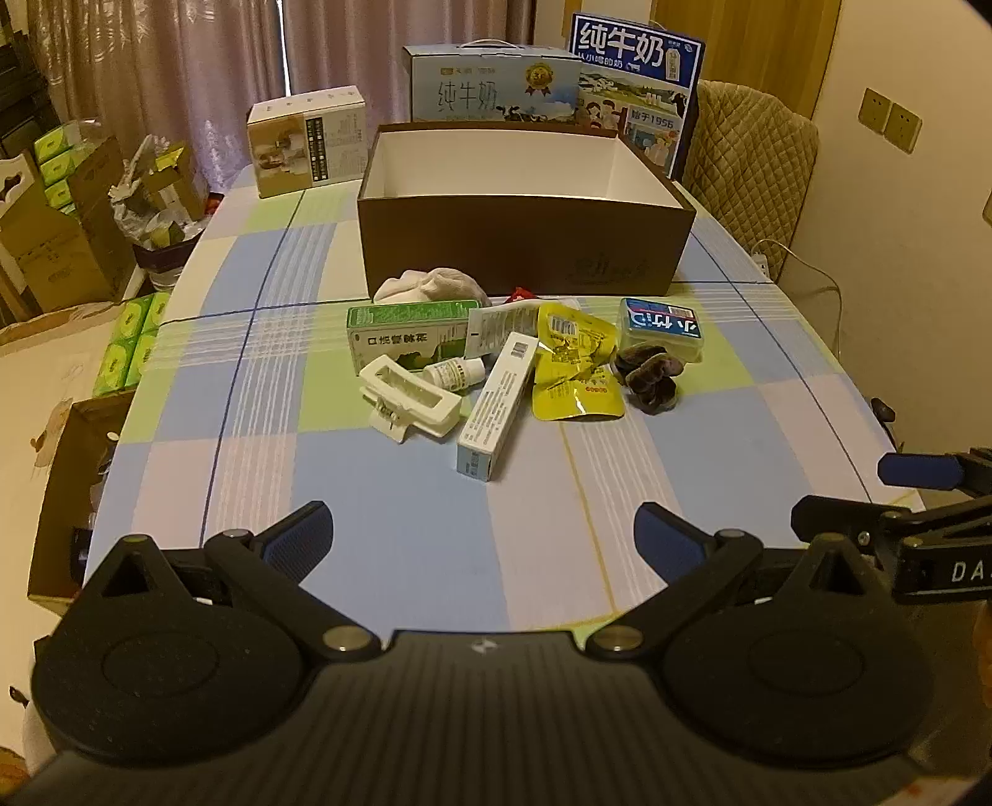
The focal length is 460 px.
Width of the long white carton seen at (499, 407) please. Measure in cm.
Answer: 3.0
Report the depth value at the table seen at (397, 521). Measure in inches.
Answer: 12.5
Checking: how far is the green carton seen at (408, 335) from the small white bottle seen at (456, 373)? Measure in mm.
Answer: 51
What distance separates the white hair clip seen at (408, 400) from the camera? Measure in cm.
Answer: 35.3
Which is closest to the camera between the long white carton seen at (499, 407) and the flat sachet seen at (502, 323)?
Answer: long white carton
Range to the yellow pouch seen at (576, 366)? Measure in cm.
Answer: 39.4
